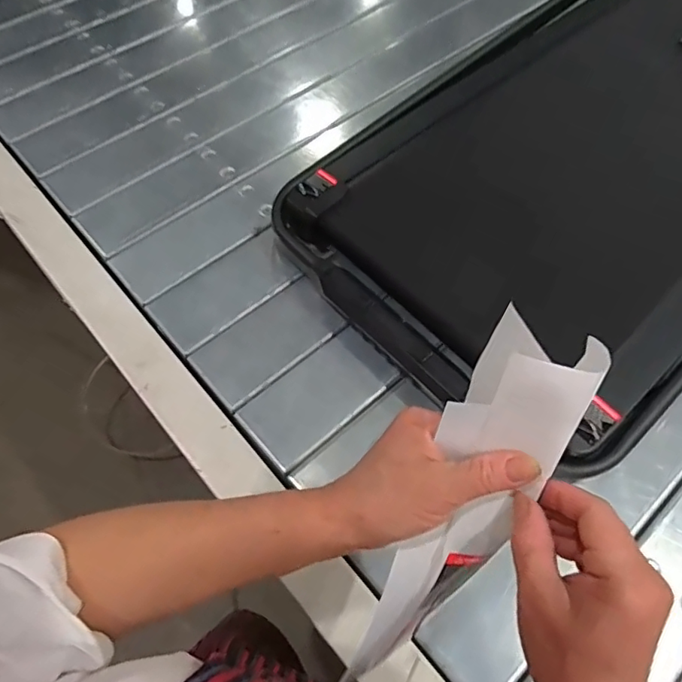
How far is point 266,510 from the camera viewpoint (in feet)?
1.00

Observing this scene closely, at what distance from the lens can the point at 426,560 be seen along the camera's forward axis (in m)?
0.32

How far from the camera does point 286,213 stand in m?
0.78

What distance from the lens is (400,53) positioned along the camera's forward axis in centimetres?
107.9

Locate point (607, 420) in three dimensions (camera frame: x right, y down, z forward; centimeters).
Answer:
(28.4, 8.5, 57.8)

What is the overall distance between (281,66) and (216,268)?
466 millimetres

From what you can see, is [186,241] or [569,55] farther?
[569,55]

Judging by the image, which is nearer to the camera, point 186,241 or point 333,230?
point 333,230

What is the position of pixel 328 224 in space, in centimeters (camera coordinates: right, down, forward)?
(-1.7, -15.6, 71.9)

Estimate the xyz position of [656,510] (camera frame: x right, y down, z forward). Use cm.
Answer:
(34.9, 18.9, 60.4)

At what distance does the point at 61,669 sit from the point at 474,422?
22.4 cm

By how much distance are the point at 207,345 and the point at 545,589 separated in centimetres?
51.6

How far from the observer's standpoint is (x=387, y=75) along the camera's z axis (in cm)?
105.2

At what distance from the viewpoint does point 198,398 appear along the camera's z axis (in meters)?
0.71

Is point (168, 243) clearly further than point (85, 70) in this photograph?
No

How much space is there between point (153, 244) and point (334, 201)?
0.918 ft

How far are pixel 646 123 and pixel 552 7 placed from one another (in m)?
0.31

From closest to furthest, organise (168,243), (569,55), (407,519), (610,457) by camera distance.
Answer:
(407,519), (610,457), (168,243), (569,55)

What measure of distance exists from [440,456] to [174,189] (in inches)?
27.98

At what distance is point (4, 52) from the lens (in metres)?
1.03

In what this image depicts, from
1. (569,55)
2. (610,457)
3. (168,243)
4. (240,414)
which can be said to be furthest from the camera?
(569,55)

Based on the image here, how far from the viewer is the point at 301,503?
0.993ft

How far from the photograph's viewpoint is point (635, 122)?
87.5 cm
